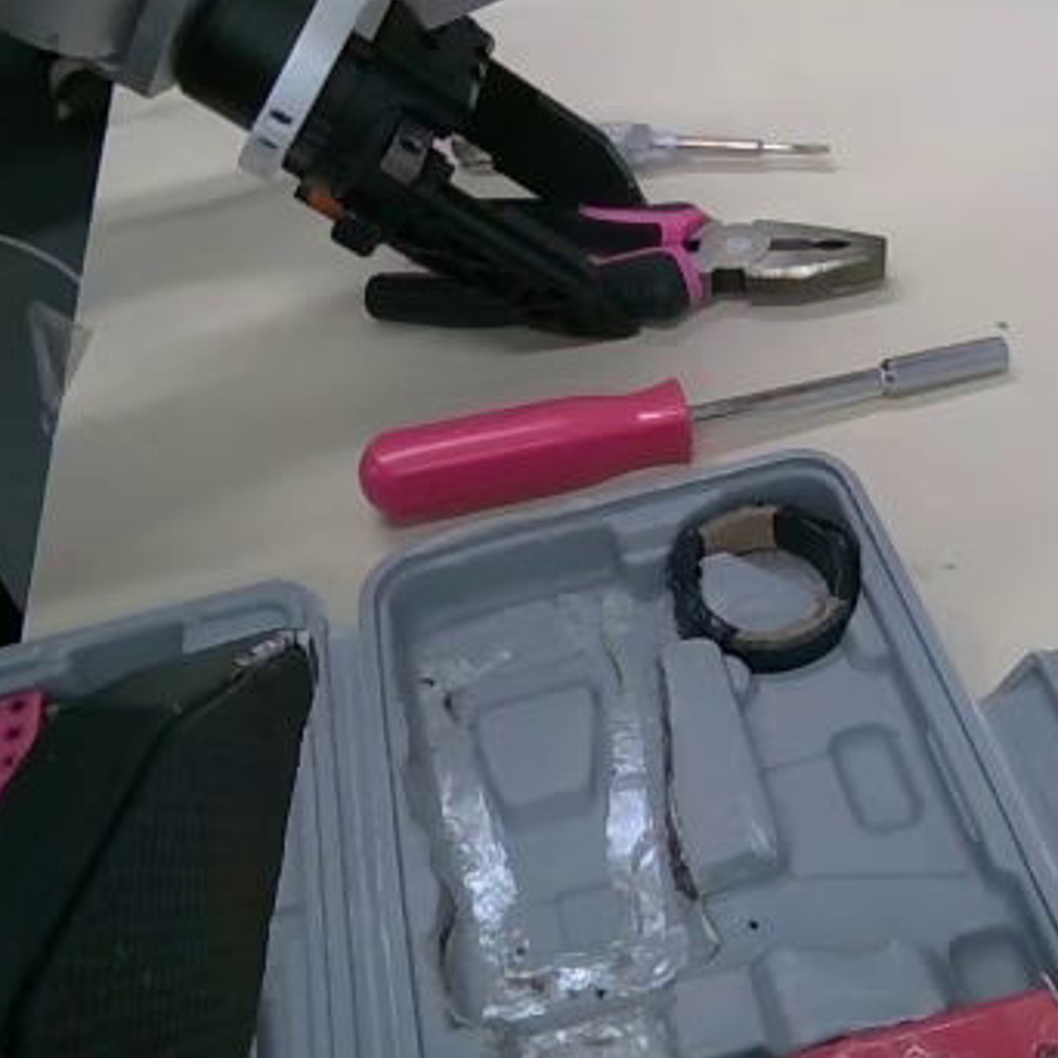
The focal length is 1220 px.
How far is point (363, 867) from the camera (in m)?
0.248
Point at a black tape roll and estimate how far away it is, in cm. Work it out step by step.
Position in the image: (759, 527)
Endpoints: (669, 589), (858, 589)
Apparent size = 858 - 669 = 189 px
Physical size ≈ 4.3 cm
Depth = focal length · physical size / apparent size = 1220 · 4.3 / 189 = 27.8 cm
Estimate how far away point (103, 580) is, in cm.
33.2
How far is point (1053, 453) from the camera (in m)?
0.330
